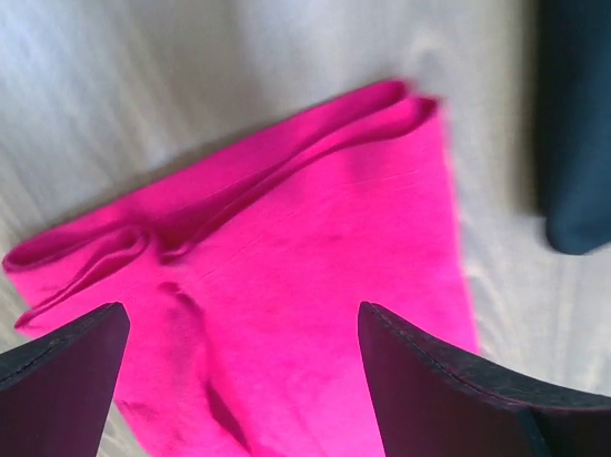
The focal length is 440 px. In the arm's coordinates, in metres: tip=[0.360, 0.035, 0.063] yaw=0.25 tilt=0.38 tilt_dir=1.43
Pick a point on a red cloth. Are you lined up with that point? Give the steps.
Red cloth: pixel (241, 263)
Going straight down, the gripper lands at: (229, 250)
Offset right in the image ~ 0.005 m
Offset up in the image ~ -0.008 m
Image right, in the arm's axes = (cos(yaw), sin(yaw)) = (cos(0.25), sin(0.25)) = (0.969, 0.247)
Image up, in the arm's axes = (-sin(yaw), cos(yaw)) = (-0.247, 0.969)
Move = offset right * image right + offset up * image up = 0.005 * (0.969, 0.247) + (-0.008) * (-0.247, 0.969) = (0.007, -0.007) m
Goal = tip + move = (0.360, 0.035) + (0.007, -0.007) = (0.367, 0.028) m
Length of the move = sqrt(0.007**2 + (-0.007)**2) = 0.010 m
Lined up (within 0.02 m)? 0.010 < 0.02, so yes
